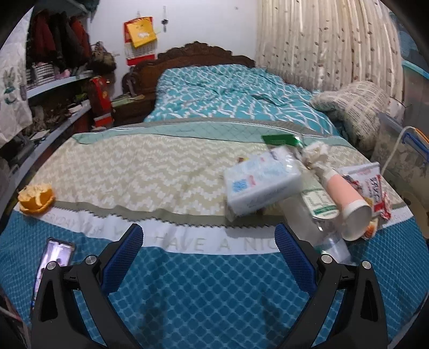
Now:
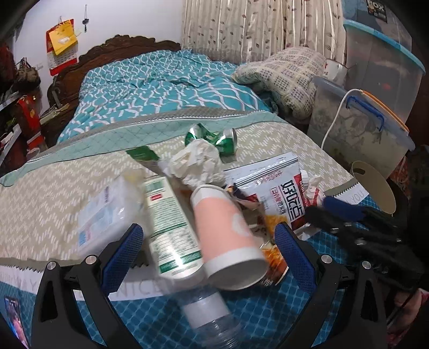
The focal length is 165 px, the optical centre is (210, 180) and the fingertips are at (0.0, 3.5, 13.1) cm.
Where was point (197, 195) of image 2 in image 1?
[329, 173]
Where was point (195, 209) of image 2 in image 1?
[328, 181]
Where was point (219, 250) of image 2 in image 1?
[351, 199]
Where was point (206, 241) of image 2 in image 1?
[341, 197]
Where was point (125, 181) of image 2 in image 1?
[287, 152]
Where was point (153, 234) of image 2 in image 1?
[305, 190]
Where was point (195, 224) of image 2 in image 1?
[328, 190]
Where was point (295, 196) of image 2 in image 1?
[377, 188]
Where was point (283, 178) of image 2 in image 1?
[371, 175]
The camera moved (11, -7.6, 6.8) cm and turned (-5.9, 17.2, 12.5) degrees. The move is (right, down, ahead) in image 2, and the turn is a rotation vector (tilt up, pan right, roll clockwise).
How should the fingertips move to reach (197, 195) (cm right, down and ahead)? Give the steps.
In image 1: (329, 173)
Lens distortion: too large to triangulate
Depth: about 15.8 cm
Right of the camera = (x - centre x) * depth / focal length = (197 - 210) * 15.8 / 165 = -1.2 cm
Down from the camera = (y - centre y) * depth / focal length = (195 - 180) * 15.8 / 165 = 1.4 cm
From the fingertips = (right, down, depth) - fingertips = (-1.2, 1.4, 15.8) - (0.0, 3.5, 13.1) = (-1.2, -2.1, 2.7) cm
Between the fingers? no
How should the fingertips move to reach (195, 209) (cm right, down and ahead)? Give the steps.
In image 1: (328, 181)
Lens distortion: too large to triangulate
Depth: about 15.1 cm
Right of the camera = (x - centre x) * depth / focal length = (195 - 210) * 15.1 / 165 = -1.4 cm
Down from the camera = (y - centre y) * depth / focal length = (209 - 180) * 15.1 / 165 = 2.7 cm
From the fingertips = (right, down, depth) - fingertips = (-1.4, 2.7, 15.1) - (0.0, 3.5, 13.1) = (-1.4, -0.8, 2.0) cm
Between the fingers? no
